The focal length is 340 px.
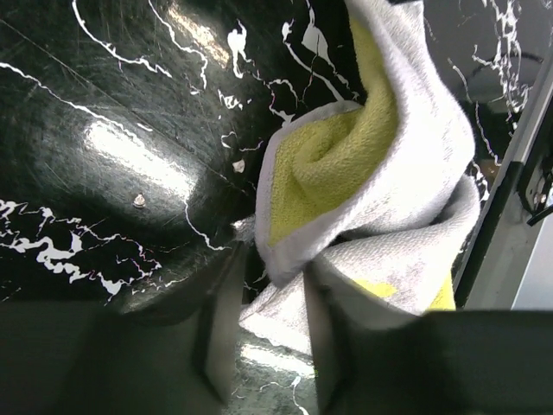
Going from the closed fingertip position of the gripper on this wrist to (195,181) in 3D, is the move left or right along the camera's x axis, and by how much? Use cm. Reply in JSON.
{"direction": "left", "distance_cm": 3.5}

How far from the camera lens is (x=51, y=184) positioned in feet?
0.392

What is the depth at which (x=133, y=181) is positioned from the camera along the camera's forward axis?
0.136 m

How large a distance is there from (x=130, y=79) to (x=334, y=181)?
92 mm

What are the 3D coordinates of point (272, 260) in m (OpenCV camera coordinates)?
(-0.002, 0.022, 0.147)

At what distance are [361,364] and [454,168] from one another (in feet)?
0.463

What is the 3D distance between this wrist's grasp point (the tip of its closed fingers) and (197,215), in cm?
3.9

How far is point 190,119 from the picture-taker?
0.146 meters

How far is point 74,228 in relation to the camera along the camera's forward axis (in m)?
0.126

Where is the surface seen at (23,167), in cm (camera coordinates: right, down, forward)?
(-8.7, -1.5, 11.4)

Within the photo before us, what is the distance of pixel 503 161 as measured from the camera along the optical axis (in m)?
0.343

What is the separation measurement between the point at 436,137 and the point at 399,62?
39 mm

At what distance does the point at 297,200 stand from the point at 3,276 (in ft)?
0.379

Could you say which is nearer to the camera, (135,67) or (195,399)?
(195,399)

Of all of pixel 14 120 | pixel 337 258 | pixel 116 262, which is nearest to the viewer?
pixel 14 120

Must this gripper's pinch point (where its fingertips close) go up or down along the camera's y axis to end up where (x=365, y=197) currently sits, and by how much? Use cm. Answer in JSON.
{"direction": "up", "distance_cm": 2.5}

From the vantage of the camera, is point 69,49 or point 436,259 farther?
point 436,259

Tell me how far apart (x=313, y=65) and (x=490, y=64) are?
0.211m

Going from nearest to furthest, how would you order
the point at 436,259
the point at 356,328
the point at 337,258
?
the point at 356,328 < the point at 337,258 < the point at 436,259

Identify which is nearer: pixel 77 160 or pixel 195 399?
pixel 195 399

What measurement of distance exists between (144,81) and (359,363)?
0.126 m

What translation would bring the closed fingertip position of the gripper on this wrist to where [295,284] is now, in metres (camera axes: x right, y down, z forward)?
(0.011, 0.019, 0.025)

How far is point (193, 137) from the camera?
14.8 cm

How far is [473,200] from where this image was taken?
0.631 feet

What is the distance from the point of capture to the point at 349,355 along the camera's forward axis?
72 mm

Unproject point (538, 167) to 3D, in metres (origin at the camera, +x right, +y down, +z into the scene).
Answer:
(0.296, -0.049, 0.377)

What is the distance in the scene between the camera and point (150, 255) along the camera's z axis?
0.144 m
